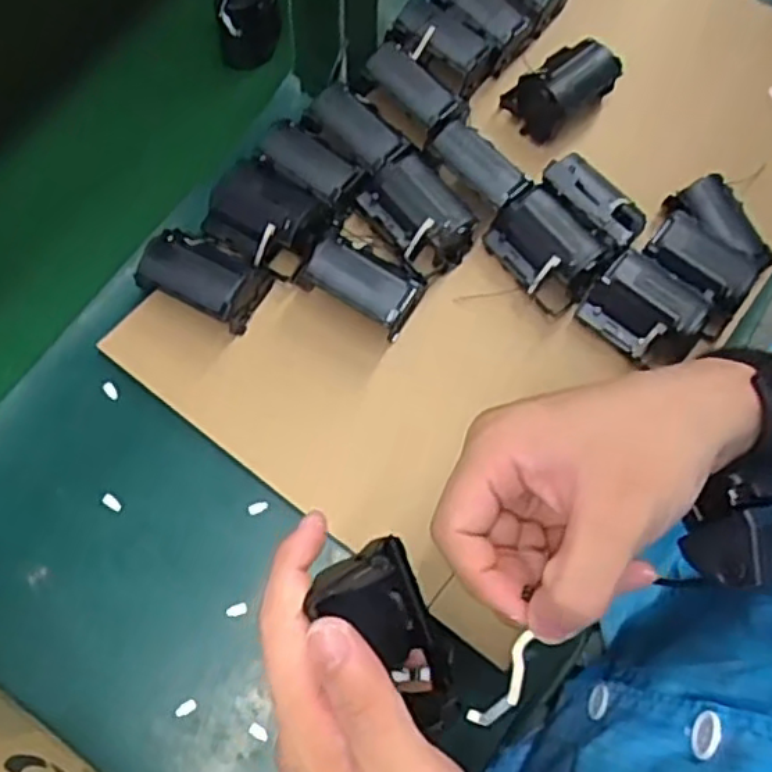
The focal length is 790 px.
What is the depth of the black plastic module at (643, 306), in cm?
48.6
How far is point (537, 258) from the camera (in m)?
0.480
